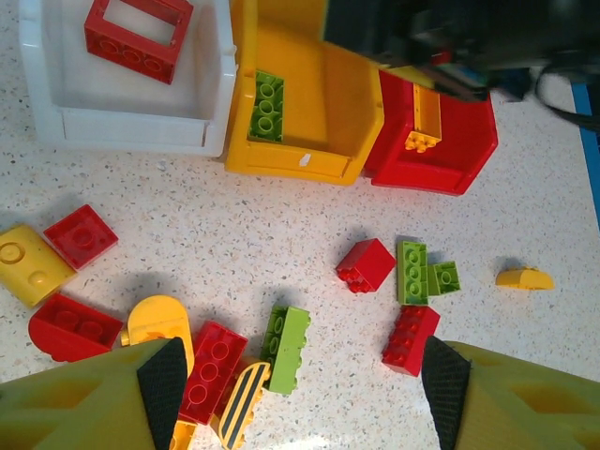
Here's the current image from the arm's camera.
What distance is the light green brick at x=286, y=349 from the camera at?

278 millimeters

Give me the depth of the white container at x=131, y=131.

250 millimeters

What is the distance between the camera and the yellow brick at x=427, y=122?

407 millimeters

Measure point x=465, y=189 to the yellow brick at x=427, y=122, straight line.

87 millimeters

